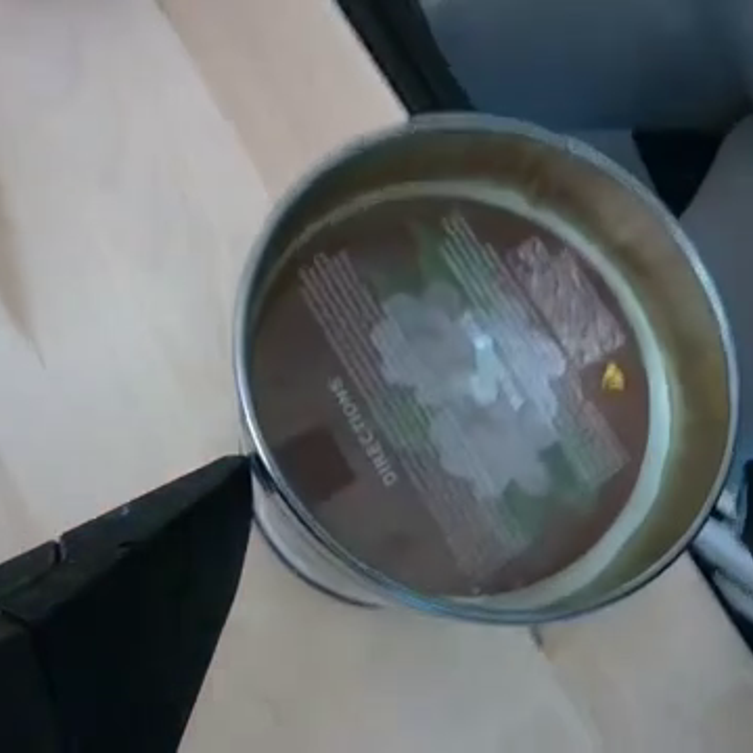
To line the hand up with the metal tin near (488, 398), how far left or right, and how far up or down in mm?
2 left, then 16 up
